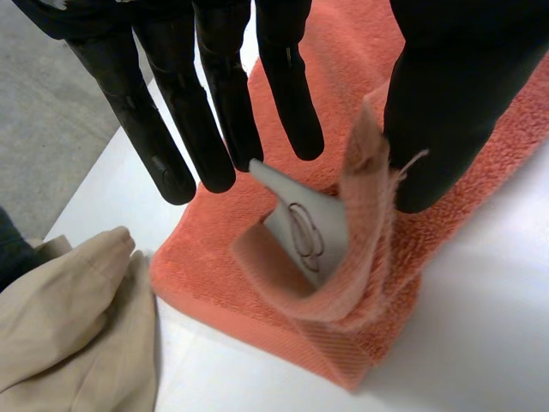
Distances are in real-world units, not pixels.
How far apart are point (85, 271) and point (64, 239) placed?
0.427 ft

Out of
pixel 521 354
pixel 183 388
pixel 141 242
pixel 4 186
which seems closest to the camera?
pixel 521 354

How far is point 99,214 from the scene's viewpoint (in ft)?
1.599

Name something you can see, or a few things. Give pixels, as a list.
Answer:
- white label (303,224)

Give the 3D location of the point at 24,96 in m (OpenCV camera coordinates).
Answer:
(-0.441, -0.197, 0.586)

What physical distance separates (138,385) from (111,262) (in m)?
0.099

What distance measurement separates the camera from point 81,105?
25.47 inches

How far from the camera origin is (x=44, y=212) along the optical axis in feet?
2.052

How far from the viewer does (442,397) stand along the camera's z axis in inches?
5.67

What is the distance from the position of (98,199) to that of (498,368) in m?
0.543

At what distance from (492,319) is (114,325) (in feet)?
0.848

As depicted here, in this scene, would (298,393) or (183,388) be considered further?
(183,388)

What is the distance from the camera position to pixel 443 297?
0.162m

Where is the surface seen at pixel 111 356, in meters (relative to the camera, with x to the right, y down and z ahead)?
(-0.115, 0.104, 0.236)

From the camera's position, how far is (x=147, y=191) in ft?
1.363

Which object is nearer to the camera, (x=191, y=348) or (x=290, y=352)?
(x=290, y=352)

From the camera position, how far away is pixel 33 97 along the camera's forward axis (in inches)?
23.40

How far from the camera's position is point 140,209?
403mm
